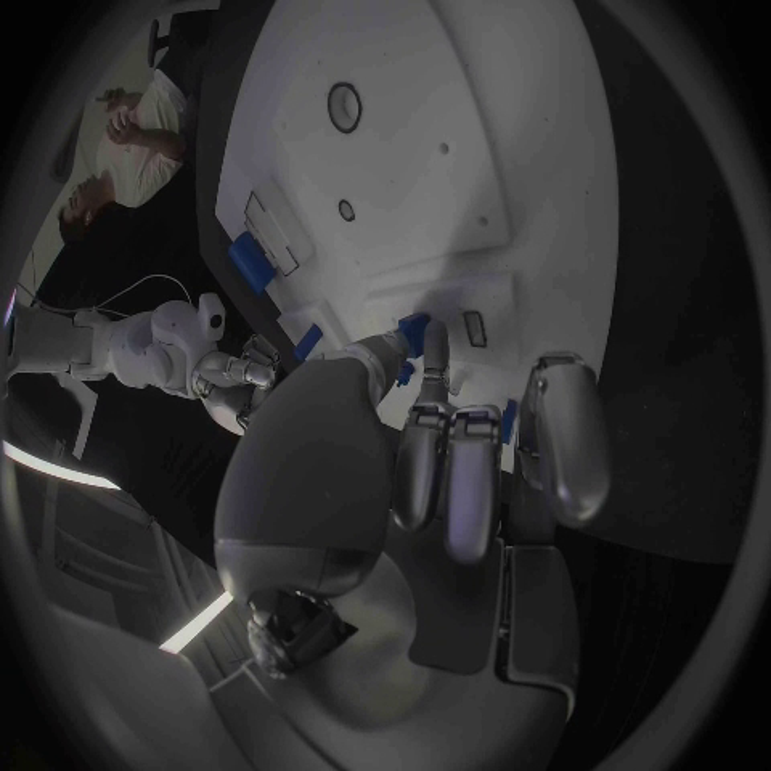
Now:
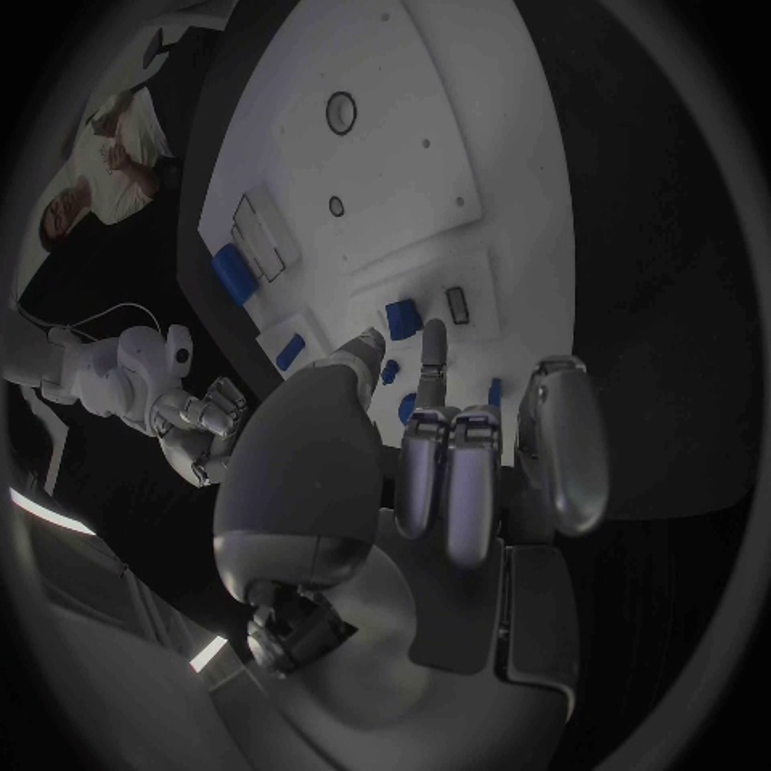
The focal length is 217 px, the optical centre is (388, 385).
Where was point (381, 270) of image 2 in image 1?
[396, 278]
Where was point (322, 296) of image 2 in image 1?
[338, 292]
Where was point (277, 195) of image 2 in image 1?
[287, 189]
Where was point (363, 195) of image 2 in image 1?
[374, 201]
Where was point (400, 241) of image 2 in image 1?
[415, 255]
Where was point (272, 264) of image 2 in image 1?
[286, 260]
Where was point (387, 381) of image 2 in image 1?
[402, 383]
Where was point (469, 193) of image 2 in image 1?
[495, 213]
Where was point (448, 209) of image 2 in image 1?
[470, 227]
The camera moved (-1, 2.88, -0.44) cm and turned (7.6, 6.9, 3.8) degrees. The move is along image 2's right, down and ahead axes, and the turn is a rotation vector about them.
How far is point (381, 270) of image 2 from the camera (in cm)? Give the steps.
Same point in image 1: (396, 278)
Lens distortion: too large to triangulate
Estimated depth ≈ 15.4 cm
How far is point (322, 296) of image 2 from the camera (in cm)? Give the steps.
Same point in image 1: (338, 292)
Lens distortion: too large to triangulate
Estimated depth ≈ 19.7 cm
